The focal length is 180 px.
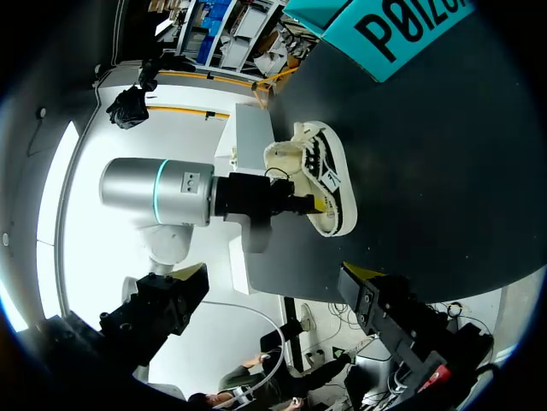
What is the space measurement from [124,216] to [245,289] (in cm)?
121.7

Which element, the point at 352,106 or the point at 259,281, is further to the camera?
the point at 259,281

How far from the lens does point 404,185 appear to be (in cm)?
22.3

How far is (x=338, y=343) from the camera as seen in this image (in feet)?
3.735

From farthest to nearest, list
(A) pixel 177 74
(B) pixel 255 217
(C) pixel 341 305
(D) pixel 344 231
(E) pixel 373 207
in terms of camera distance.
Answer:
1. (A) pixel 177 74
2. (C) pixel 341 305
3. (D) pixel 344 231
4. (E) pixel 373 207
5. (B) pixel 255 217

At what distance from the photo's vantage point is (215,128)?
6.203ft

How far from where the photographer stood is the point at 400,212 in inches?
9.03

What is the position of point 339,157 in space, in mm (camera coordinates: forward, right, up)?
(326, 126, 88)

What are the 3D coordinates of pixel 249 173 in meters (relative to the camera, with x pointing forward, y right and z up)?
(0.530, -0.074, 0.090)

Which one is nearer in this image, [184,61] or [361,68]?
[361,68]

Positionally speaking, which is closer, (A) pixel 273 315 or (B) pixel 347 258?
(B) pixel 347 258

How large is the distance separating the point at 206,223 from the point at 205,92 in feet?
7.355

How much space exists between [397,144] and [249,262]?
0.722 meters

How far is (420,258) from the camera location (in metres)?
0.191

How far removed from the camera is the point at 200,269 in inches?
3.86

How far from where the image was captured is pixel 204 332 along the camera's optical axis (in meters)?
1.285

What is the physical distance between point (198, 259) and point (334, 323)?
52.17 inches

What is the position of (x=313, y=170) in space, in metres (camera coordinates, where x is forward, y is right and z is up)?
(0.303, 0.066, 0.057)

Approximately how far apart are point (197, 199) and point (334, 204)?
0.218m

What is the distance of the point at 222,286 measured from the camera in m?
1.513

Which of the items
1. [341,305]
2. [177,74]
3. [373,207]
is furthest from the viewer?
[177,74]

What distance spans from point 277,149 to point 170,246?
265mm

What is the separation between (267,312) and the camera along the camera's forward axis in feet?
5.337
